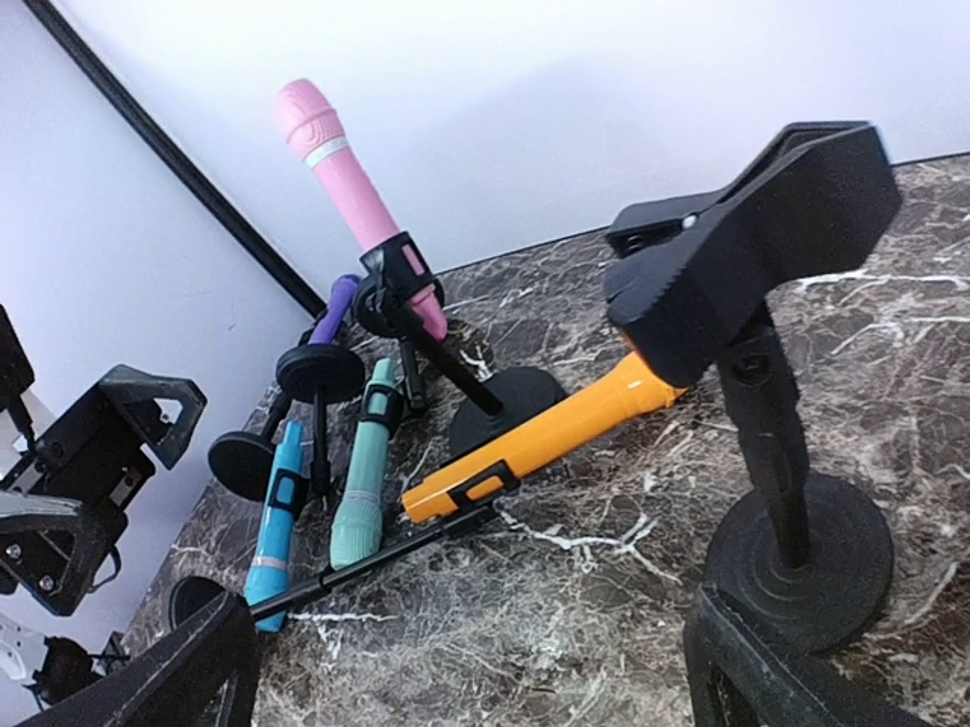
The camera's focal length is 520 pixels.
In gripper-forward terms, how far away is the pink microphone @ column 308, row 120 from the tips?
12.8 in more.
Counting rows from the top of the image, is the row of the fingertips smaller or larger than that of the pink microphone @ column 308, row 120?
The row number is larger for the fingertips.
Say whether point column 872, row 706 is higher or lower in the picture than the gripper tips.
In the picture, point column 872, row 706 appears lower than the gripper tips.
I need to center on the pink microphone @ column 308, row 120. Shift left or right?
Left, judging by the image.
